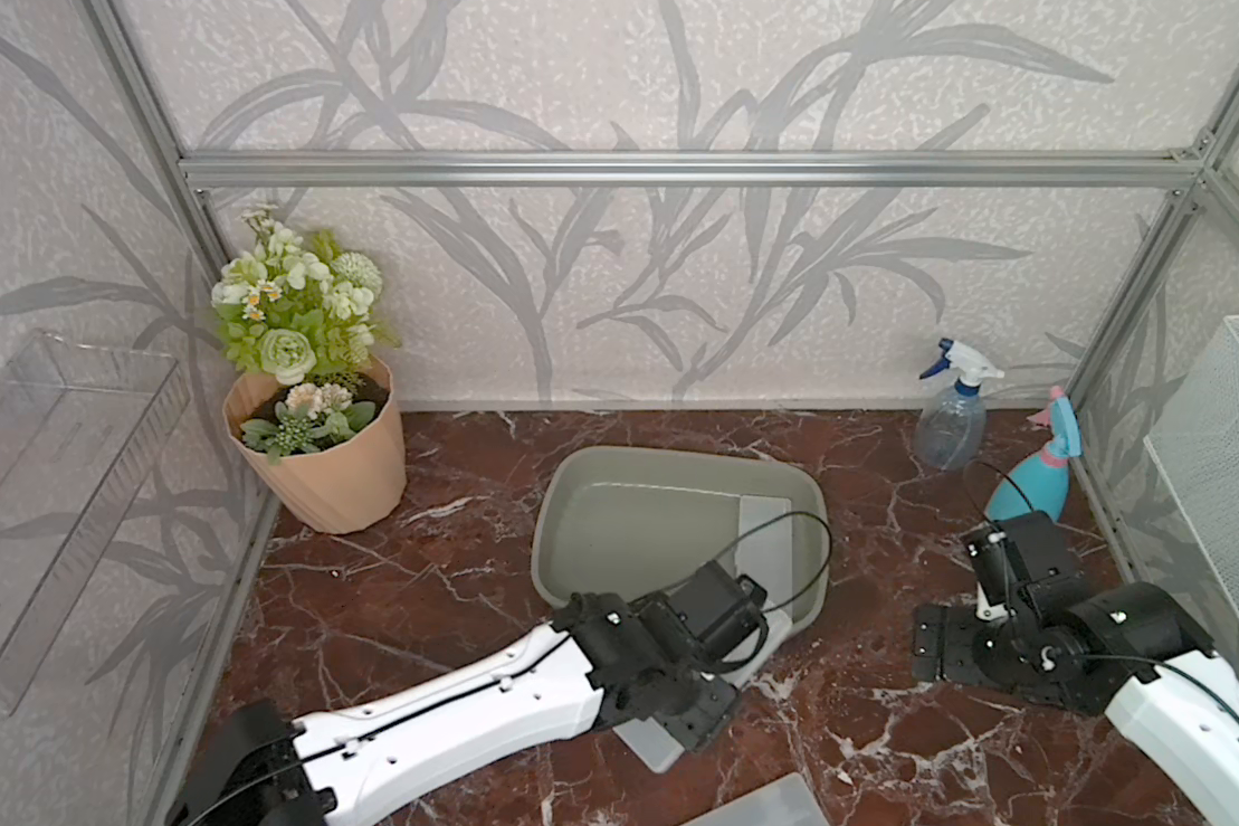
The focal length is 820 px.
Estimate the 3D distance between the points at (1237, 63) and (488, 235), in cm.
86.7
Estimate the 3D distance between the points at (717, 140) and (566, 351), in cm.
37.6
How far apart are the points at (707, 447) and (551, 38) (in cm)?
56.1
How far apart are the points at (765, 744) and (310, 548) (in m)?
0.63
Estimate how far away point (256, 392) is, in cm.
103.3
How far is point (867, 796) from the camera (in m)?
0.87
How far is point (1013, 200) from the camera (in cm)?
102.8
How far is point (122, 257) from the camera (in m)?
0.89
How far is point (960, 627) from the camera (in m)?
0.71
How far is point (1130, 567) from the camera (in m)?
1.11
